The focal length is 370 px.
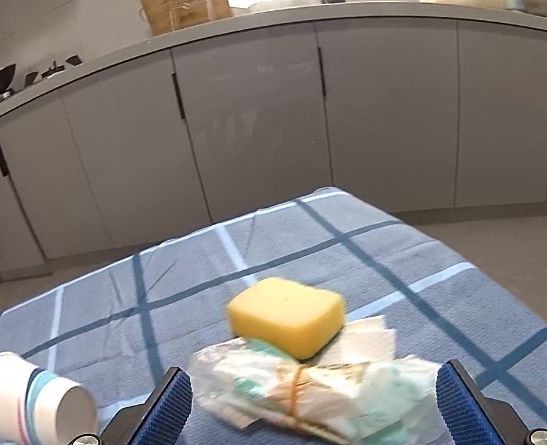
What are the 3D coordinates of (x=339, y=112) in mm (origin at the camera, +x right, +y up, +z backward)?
(192, 335, -1072)

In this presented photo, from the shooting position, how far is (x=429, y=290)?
0.288 meters

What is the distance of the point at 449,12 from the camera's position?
87.3 cm

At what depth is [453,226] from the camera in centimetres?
123.2

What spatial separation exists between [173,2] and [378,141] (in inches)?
39.71

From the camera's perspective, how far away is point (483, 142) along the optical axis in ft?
3.504

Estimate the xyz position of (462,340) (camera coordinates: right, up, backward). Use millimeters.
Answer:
(138, -84, -235)

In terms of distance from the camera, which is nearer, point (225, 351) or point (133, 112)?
point (225, 351)

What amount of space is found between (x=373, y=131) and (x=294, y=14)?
0.432 metres

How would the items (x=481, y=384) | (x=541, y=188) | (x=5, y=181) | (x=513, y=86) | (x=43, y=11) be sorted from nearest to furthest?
(x=481, y=384) < (x=513, y=86) < (x=541, y=188) < (x=5, y=181) < (x=43, y=11)

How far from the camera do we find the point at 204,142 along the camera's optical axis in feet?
3.753

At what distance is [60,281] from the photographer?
1.389 m

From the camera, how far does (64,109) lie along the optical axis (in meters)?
1.096

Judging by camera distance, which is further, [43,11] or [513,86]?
[43,11]

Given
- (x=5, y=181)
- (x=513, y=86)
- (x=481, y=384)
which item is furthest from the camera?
(x=5, y=181)

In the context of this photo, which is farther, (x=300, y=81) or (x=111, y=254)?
(x=111, y=254)

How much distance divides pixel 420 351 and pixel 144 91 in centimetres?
109.8

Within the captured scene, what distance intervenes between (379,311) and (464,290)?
0.256ft

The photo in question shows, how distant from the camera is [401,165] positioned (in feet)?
3.736

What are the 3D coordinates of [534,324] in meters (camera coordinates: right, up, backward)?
(0.203, -0.075, -0.228)

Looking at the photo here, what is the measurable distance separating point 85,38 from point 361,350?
1.864 meters

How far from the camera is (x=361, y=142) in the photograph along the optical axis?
3.651ft

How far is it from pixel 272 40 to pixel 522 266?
3.396 feet
